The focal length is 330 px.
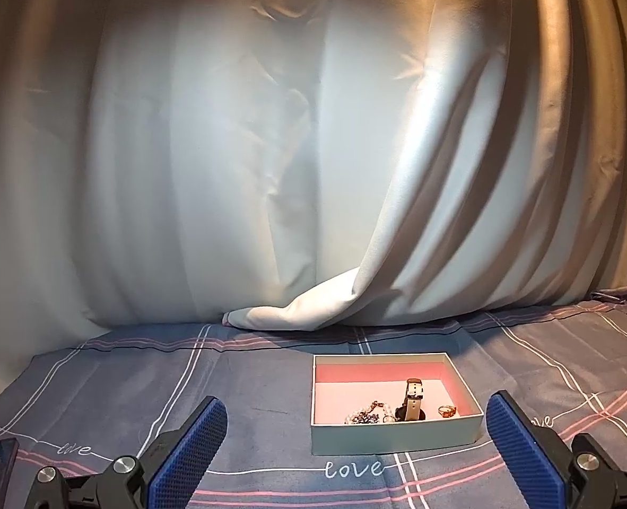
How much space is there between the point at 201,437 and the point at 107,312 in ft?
2.188

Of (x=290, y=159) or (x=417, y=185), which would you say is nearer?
(x=417, y=185)

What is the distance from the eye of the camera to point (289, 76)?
18.89 inches

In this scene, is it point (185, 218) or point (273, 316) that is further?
point (273, 316)

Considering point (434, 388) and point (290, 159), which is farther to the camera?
point (290, 159)

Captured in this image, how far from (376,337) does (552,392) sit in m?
0.330

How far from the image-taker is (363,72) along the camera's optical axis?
1.416ft

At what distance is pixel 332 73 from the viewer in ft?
1.411

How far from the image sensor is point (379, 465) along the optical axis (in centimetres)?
29.1

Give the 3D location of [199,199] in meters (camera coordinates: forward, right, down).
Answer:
(0.500, -0.185, -0.092)

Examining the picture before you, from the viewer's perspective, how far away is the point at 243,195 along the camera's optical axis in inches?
20.86

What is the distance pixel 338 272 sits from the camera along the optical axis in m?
0.564

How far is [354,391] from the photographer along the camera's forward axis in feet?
1.410

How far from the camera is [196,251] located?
0.548 meters

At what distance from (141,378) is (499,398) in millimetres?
538

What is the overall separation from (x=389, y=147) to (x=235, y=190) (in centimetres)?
25.0

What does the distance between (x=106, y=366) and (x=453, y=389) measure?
0.597 meters

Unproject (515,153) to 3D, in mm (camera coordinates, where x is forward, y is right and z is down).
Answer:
(473, 342, -192)

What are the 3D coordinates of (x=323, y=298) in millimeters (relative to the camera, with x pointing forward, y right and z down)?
(510, 16, 69)

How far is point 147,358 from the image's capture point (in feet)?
1.723

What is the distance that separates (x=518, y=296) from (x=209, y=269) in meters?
0.641
